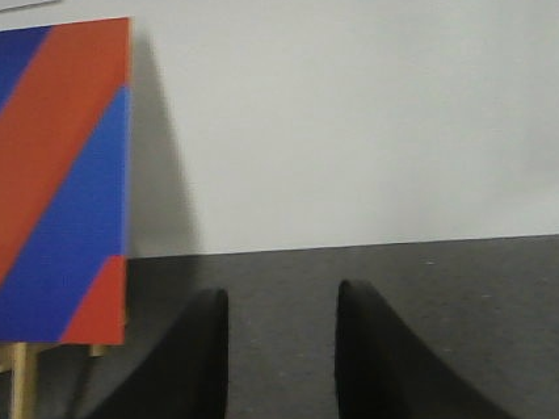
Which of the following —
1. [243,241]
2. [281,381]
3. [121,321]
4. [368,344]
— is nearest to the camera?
[368,344]

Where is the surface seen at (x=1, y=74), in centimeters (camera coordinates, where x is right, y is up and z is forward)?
(-27.5, 13.4, 63.7)

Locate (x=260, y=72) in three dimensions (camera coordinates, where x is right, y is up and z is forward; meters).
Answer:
(-0.021, 0.146, 0.685)

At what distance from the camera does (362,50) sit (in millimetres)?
659

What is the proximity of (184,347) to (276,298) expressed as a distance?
2.127 feet

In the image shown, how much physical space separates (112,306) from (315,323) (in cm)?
22.1

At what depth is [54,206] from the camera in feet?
1.990

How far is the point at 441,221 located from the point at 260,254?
0.721ft

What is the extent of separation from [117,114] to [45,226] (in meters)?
0.123

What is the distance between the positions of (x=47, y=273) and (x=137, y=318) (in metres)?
0.192

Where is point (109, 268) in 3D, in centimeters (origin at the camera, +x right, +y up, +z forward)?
(-15.2, -5.3, 58.6)

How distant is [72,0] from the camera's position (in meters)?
0.681

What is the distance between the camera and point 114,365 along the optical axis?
72.7 cm

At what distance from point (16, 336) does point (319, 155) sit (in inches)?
14.26

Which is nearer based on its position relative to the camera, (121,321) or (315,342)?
(121,321)

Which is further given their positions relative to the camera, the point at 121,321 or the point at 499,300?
the point at 499,300

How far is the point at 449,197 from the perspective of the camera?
2.448 feet

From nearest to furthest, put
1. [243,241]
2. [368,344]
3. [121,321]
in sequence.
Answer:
[368,344] → [121,321] → [243,241]

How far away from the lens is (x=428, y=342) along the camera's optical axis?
2.117 feet

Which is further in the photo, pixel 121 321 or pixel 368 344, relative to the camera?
pixel 121 321

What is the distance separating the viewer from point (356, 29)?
2.136 ft

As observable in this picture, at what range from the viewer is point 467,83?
2.188 ft

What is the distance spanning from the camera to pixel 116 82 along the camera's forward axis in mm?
616
